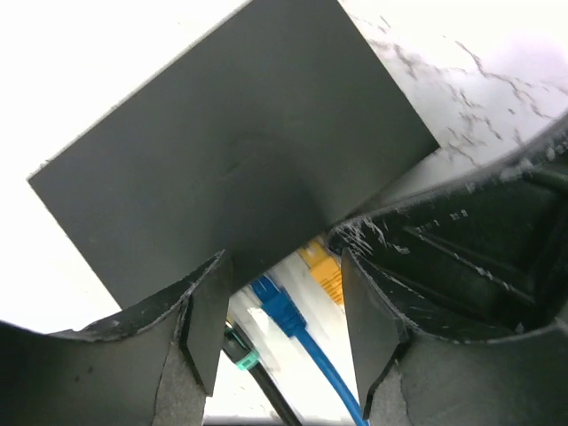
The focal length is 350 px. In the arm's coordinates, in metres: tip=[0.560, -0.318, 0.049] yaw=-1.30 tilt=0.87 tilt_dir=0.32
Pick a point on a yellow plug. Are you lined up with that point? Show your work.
Yellow plug: pixel (324, 268)
Spot straight below the gripper: (285, 256)
Error right in the image: about 0.018 m
Error up in the image: about -0.008 m
Image right, in the arm's axes = (cos(yaw), sin(yaw)) = (cos(-1.30), sin(-1.30)) = (0.267, -0.964)
Image up, in the arm's axes = (-sin(yaw), cos(yaw)) = (0.964, 0.267)
Move = error right * image right + error up * image up = 0.018 * (0.267, -0.964) + (-0.008) * (0.964, 0.267) = (-0.003, -0.019) m
Goal = tip + move = (0.560, -0.318) + (-0.003, -0.019) = (0.557, -0.337) m
Distance to move = sqrt((-0.003)^2 + (-0.019)^2) = 0.019 m
Lined up (within 0.02 m)? 0.019 < 0.02, so yes
